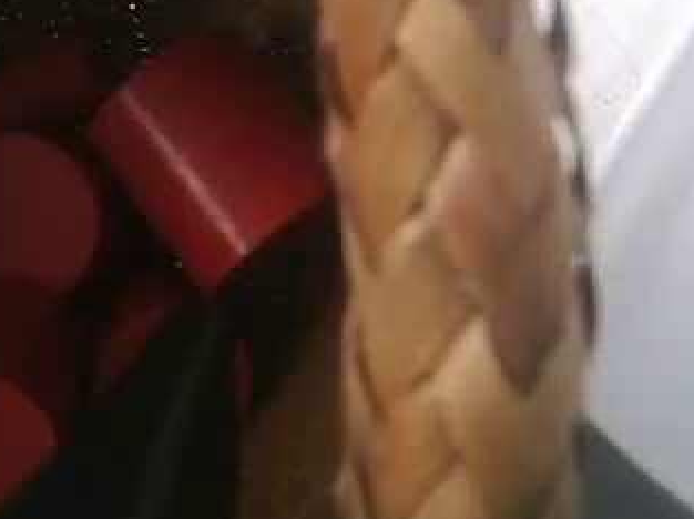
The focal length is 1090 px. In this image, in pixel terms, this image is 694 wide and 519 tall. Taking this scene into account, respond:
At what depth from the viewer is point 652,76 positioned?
14.20 inches

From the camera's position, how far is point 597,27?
1.216 feet

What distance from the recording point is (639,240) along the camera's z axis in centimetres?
34.4

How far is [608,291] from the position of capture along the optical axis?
340mm
